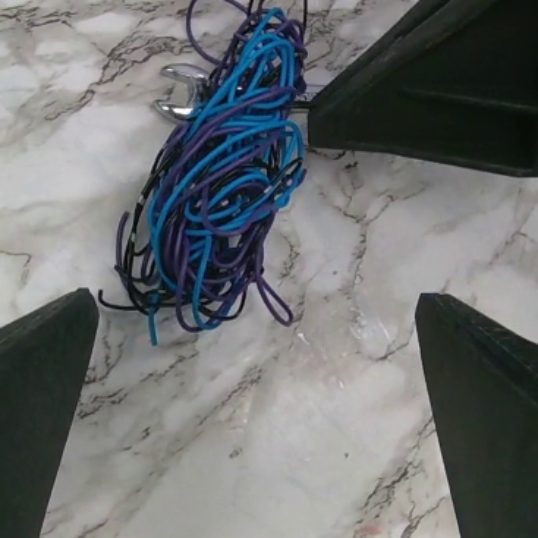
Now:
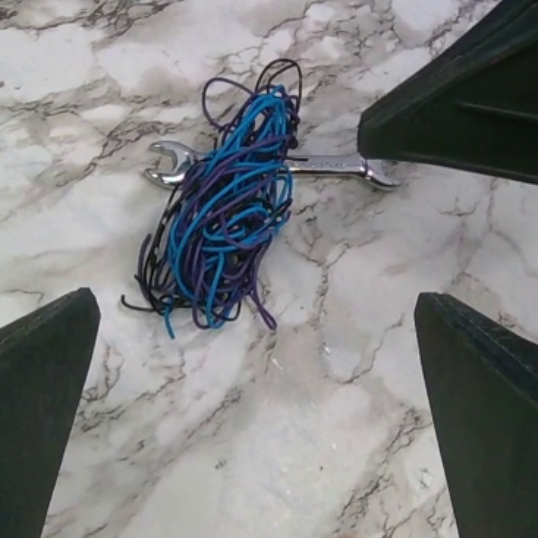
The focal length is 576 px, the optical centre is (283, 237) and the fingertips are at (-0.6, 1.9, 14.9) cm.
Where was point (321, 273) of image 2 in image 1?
[359, 231]
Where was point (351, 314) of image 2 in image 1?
[389, 280]
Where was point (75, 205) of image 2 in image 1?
[68, 145]
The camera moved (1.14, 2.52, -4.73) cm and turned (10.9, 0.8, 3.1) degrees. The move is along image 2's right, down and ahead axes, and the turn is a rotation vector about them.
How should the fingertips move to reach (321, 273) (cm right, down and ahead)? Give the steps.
In image 1: (359, 231)
Lens distortion: small
With the camera's turn undone = (359, 231) rotated by (-10.9, -0.8, -3.1) degrees = (354, 338)
Parallax in y = 338 − 273 = 65 px
Pixels from centre = 338 − 237 = 101 px
Depth = (focal length × move down − pixels from centre × move ahead) / parallax = (576 × 2.52 − 101 × (-4.73)) / 65 = (1451.52 − (-477.73)) / 65 = 1929.25 / 65 = 29.7 cm
Right of the camera = (x − centre x) × depth / focal length = (321 − 283) × 29.7 / 576 = 2.0 cm
Down from the camera = (y − centre y) × depth / focal length = (273 − 237) × 29.7 / 576 = 1.9 cm
From the fingertips = (right, down, depth) − fingertips = (2.0, 1.9, 29.7) − (-0.6, 1.9, 14.9) = (2.6, 0.0, 14.8) cm
Would the fingertips close on that exact spot? no
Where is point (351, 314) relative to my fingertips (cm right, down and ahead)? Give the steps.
In image 1: (389, 280)
Lens distortion: small
With the camera's turn undone = (389, 280) rotated by (-10.9, -0.8, -3.1) degrees = (389, 387)
Parallax in y = 387 − 314 = 73 px
Pixels from centre = 387 − 237 = 150 px
Depth = (focal length × move down − pixels from centre × move ahead) / parallax = (576 × 2.52 − 150 × (-4.73)) / 73 = (1451.52 − (-709.5)) / 73 = 2161.02 / 73 = 29.6 cm
Right of the camera = (x − centre x) × depth / focal length = (351 − 283) × 29.6 / 576 = 3.5 cm
Down from the camera = (y − centre y) × depth / focal length = (314 − 237) × 29.6 / 576 = 4.0 cm
From the fingertips = (right, down, depth) − fingertips = (3.5, 4.0, 29.6) − (-0.6, 1.9, 14.9) = (4.1, 2.1, 14.7) cm
Would the fingertips close on that exact spot? no
